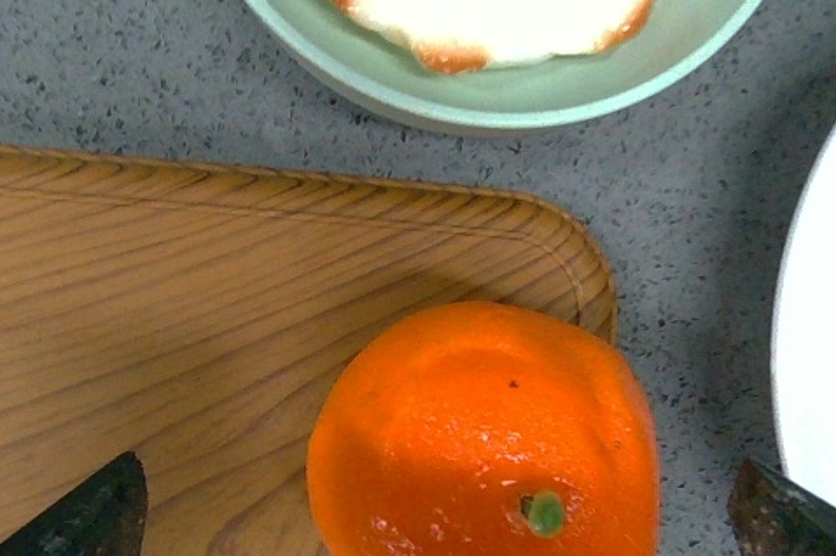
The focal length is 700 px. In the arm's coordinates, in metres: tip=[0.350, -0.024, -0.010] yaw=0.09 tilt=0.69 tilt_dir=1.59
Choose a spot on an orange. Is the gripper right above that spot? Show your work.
Orange: pixel (481, 467)
Spot straight below the gripper: (414, 479)
Error right in the image ≈ 0.012 m
Error up in the image ≈ 0.003 m
Image right, in the arm's axes = (cos(yaw), sin(yaw)) = (cos(0.09), sin(0.09)) = (0.996, 0.090)
Image up, in the arm's axes = (-sin(yaw), cos(yaw)) = (-0.090, 0.996)
Move = error right × image right + error up × image up = 0.012 × (0.996, 0.090) + 0.003 × (-0.090, 0.996) = (0.012, 0.004) m
Target = tip + move = (0.350, -0.024) + (0.012, 0.004) = (0.362, -0.020) m
Length of the move = √(0.012² + 0.004²) = 0.013 m
Lined up (within 0.02 m)? 0.013 < 0.02, so yes
